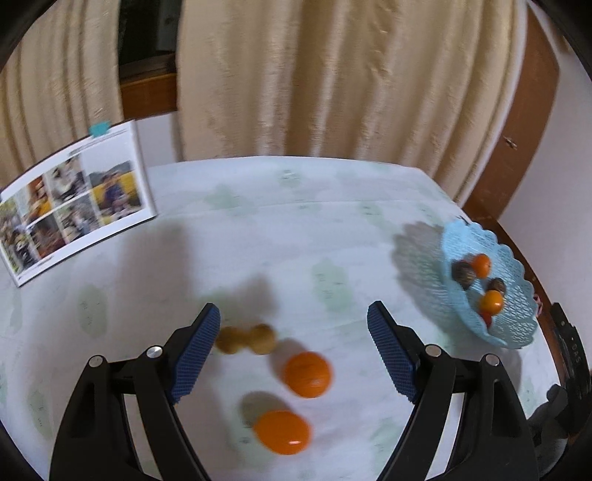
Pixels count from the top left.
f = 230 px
<question>what is distance of the point at (302, 397) to the camera
Answer in cm. Round it. Return JSON.</question>
<answer>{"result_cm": 16}</answer>
<question>Compute the depth of the point at (120, 189) in camera coordinates. Answer in cm. Round it. Return JSON.</question>
<answer>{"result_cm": 23}</answer>
<question>As seen in the photo, which lies farther from the camera: the point at (238, 137) or the point at (389, 215)? Return JSON.</question>
<answer>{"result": "point at (238, 137)"}</answer>
<question>Please report the distance between the lens and the point at (279, 375). Answer in cm. Round it. Return JSON.</question>
<answer>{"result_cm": 17}</answer>
<question>Which has more distance from the camera: the point at (229, 377) or the point at (157, 303)? Return JSON.</question>
<answer>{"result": "point at (157, 303)"}</answer>
<question>Distance between the point at (229, 377) and the point at (120, 189) please
Answer in cm. Round it. Return JSON.</question>
<answer>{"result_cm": 26}</answer>
